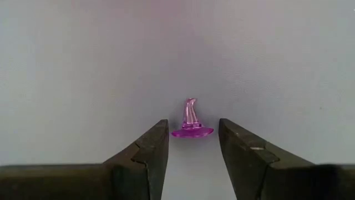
Relative to where the gripper currently aims, the purple witch hat at (192, 123) lies 0.1 centimetres to the left and 0.4 centimetres up.
